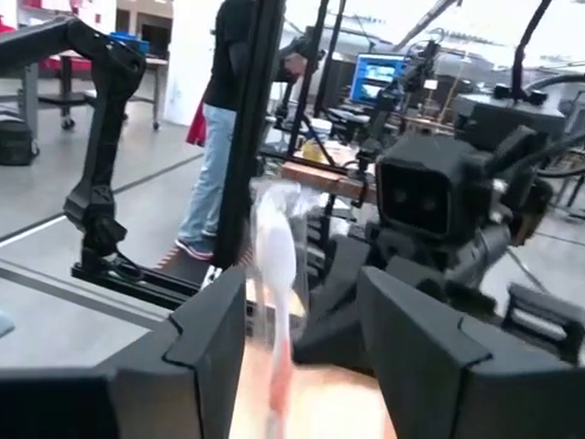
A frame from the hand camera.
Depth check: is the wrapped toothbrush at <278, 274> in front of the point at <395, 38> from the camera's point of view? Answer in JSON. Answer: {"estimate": true}
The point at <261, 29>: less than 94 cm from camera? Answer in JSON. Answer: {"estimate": true}
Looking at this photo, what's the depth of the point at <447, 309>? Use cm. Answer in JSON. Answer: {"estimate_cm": 8.0}
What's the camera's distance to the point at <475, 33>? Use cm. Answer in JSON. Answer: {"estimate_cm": 446.4}
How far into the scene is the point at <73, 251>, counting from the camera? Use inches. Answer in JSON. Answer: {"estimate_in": 89.4}
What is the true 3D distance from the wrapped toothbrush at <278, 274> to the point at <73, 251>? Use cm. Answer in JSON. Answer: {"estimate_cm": 249.3}
